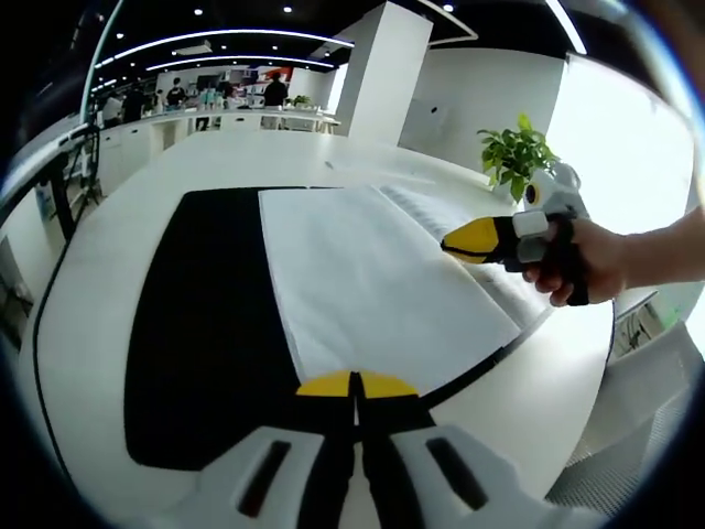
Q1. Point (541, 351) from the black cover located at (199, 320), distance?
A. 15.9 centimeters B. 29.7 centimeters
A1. B. 29.7 centimeters

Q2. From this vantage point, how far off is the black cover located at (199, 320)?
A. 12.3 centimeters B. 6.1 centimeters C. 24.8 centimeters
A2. A. 12.3 centimeters

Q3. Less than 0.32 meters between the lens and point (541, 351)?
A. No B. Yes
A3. B. Yes

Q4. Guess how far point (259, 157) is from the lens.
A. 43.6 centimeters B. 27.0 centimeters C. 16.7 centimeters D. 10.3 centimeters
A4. A. 43.6 centimeters

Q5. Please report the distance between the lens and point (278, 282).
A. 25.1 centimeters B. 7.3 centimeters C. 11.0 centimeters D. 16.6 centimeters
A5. D. 16.6 centimeters

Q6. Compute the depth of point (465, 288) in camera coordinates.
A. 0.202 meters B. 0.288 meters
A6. A. 0.202 meters

